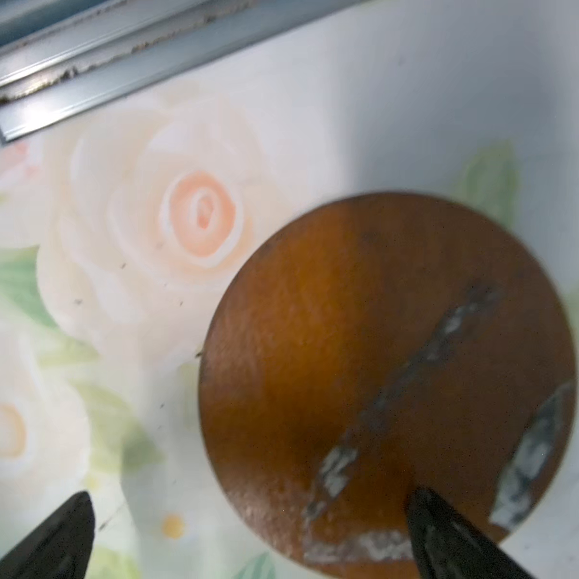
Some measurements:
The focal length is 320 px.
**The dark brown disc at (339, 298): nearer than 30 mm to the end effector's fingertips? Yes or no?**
No.

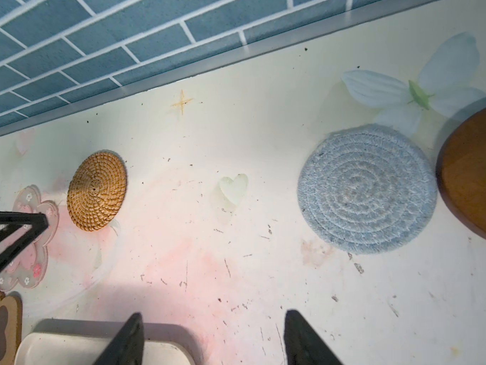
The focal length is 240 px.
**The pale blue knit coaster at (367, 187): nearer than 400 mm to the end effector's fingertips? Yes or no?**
Yes.

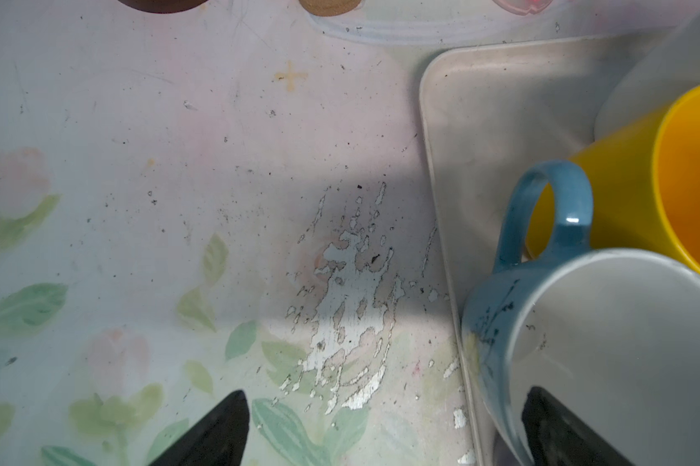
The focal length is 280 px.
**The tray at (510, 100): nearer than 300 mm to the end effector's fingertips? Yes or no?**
Yes.

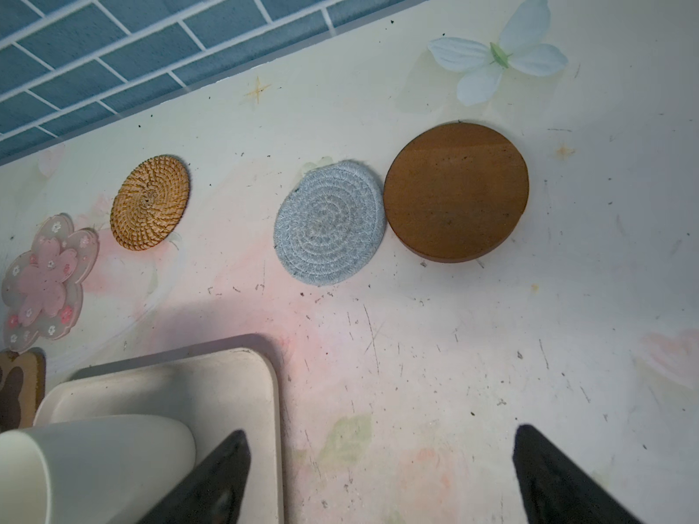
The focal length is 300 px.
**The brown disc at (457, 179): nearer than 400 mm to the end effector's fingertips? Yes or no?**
Yes.

